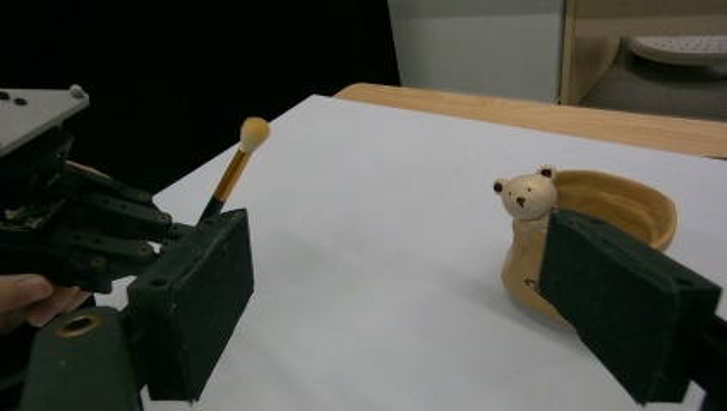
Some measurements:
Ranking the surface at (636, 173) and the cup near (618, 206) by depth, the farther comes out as the surface at (636, 173).
